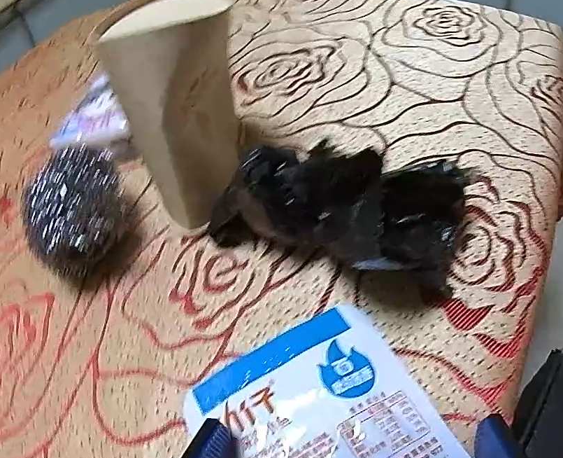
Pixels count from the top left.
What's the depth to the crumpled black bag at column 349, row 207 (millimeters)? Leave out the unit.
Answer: 121
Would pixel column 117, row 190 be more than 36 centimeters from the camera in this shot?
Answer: No.
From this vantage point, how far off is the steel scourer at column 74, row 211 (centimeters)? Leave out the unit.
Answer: 15.1
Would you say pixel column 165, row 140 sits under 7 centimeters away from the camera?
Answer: No.
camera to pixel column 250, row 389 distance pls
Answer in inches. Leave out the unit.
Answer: 4.9
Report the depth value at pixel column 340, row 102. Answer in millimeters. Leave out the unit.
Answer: 224
